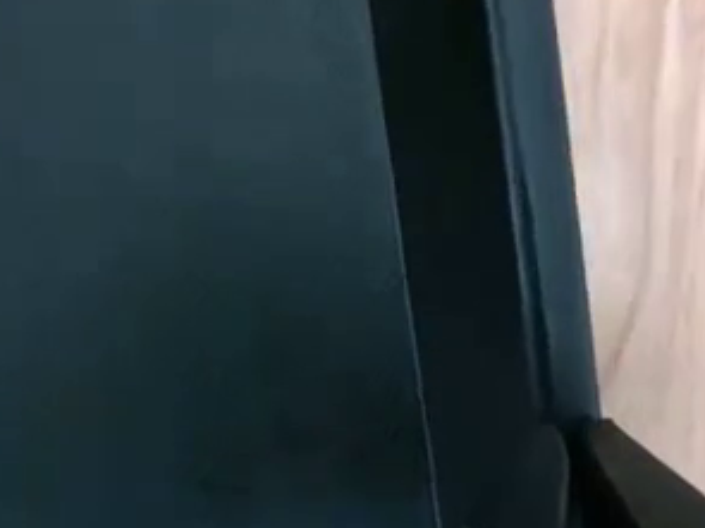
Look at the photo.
Query: Figure out the depth difference between pixel <395, 455> and the closer pixel <591, 438>
Measure in centimetres. Answer in JSON.
Result: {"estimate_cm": 2.6}
Query: Can you tell how far pixel <25, 244> is from the camera (centimetres)? Answer in JSON.
Result: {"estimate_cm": 12.2}
Query: What's the distance to pixel <507, 452> from the camera position (centimetres)? Answer in JSON.
Result: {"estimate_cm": 10.9}
Query: Distance of pixel <591, 438> relative to pixel <409, 447> (centimetres)? Answer in JSON.
Result: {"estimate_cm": 3.4}
Query: Measure pixel <25, 244> to pixel <395, 455>, straight line. Measure in centimetres. Answer in JSON.
Result: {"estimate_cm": 6.2}
Query: How far is pixel <390, 459> from where the picture was taken (centimetres)? Answer in JSON.
Result: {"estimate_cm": 11.7}
